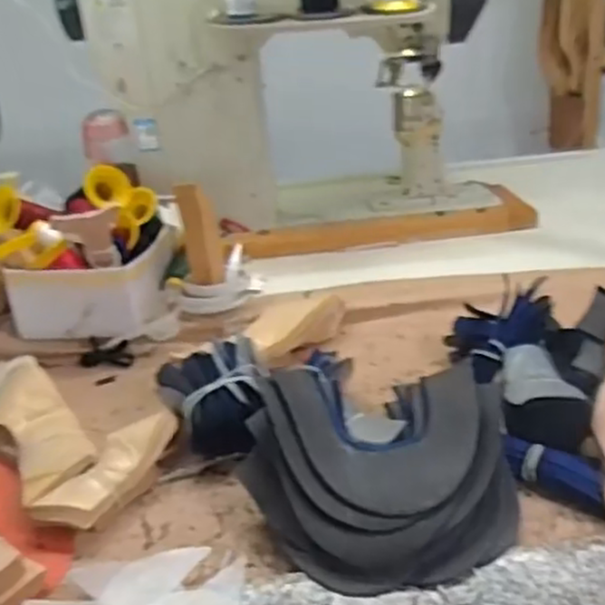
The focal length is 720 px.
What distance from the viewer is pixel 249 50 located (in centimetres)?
100.5

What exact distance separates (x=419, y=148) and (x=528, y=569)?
0.746 meters

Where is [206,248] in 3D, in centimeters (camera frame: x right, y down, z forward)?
(-11.9, -6.7, 91.2)

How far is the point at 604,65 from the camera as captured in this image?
2.067 meters

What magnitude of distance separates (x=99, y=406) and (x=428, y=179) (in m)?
0.619

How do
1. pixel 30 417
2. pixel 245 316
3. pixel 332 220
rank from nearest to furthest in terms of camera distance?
1. pixel 30 417
2. pixel 245 316
3. pixel 332 220

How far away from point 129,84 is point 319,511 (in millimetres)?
712

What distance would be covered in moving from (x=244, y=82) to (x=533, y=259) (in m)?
0.486

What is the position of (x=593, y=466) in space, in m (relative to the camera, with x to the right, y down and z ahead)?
(0.263, 0.149, 0.628)

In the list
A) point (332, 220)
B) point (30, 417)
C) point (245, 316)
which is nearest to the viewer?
point (30, 417)

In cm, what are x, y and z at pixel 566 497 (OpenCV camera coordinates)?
(23.8, 17.6, 63.0)

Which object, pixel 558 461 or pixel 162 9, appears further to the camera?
pixel 162 9

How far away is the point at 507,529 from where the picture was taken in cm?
58.9

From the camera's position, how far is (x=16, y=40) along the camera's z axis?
1083 mm

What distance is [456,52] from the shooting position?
2300mm

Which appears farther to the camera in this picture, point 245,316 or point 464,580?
point 245,316

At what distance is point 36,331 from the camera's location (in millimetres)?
908

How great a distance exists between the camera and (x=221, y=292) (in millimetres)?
956

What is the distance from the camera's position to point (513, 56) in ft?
7.536

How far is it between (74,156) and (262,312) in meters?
0.508

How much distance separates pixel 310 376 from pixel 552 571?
0.903 feet

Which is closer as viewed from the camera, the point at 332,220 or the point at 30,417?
the point at 30,417

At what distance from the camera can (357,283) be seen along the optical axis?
1013mm
